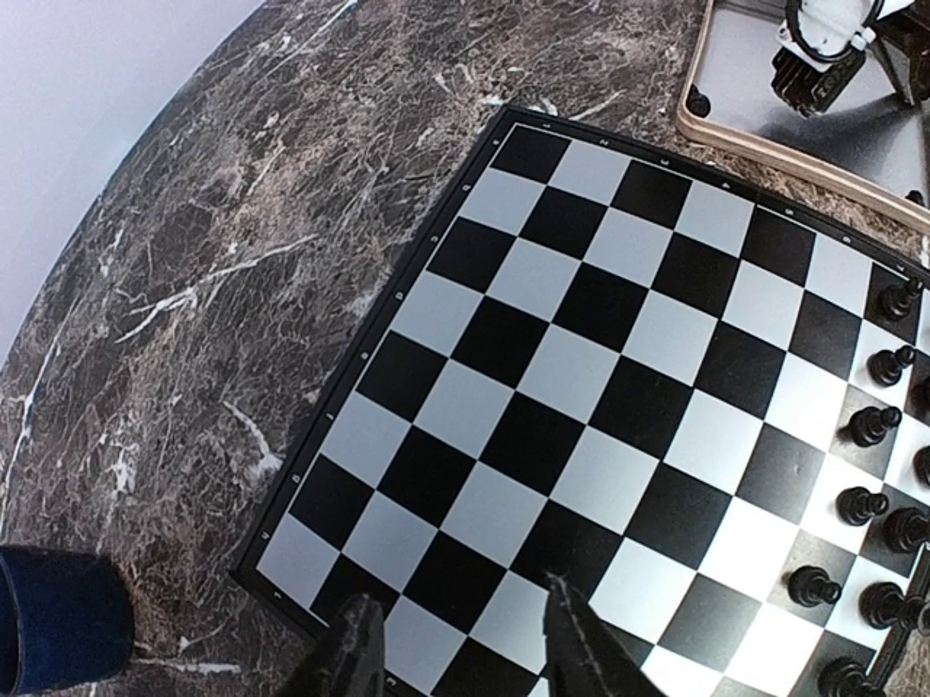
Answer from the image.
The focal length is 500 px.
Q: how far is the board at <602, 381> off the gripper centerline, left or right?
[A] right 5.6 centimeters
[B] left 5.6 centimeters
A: A
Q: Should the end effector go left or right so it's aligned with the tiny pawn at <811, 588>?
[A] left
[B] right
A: B
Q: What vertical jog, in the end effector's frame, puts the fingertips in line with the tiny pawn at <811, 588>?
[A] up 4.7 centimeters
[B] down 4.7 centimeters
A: B
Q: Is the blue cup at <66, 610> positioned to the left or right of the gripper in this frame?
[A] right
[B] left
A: B
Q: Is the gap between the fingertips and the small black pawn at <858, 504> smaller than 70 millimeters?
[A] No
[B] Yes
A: A
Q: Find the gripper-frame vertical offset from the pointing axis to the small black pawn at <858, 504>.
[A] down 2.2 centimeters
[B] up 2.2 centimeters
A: A
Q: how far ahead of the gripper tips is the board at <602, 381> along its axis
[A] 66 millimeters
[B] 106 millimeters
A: B
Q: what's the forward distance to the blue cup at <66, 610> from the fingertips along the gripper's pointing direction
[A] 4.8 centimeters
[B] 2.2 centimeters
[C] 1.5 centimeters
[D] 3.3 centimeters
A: A
